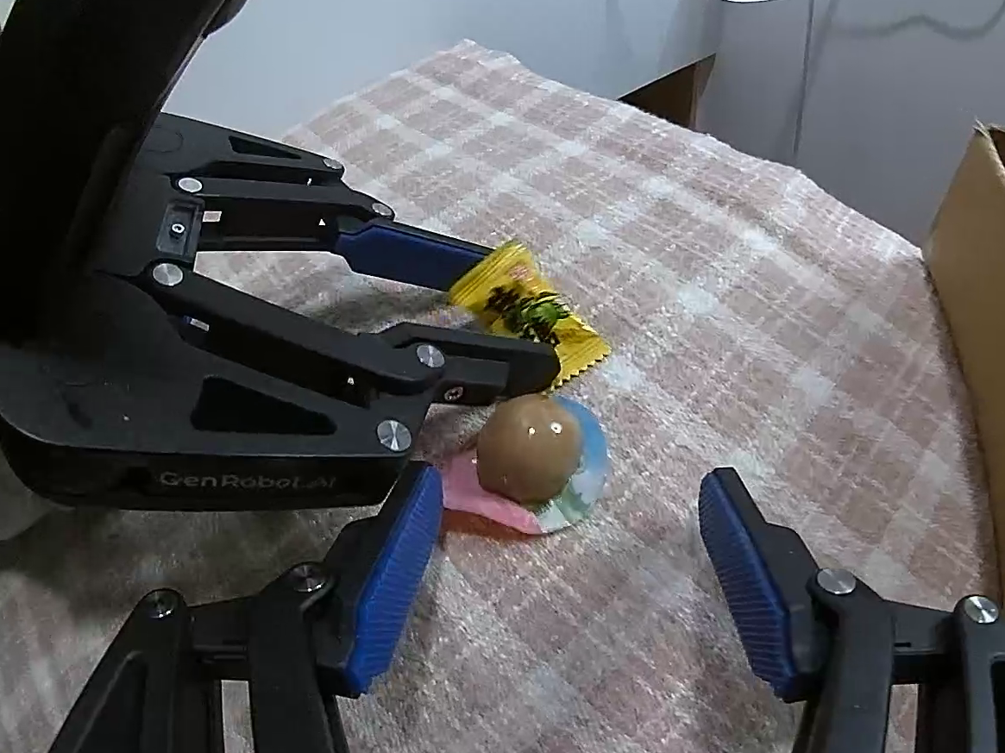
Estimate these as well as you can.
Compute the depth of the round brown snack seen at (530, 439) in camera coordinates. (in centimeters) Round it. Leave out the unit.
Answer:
13
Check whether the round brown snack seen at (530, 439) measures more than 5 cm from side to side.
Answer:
no
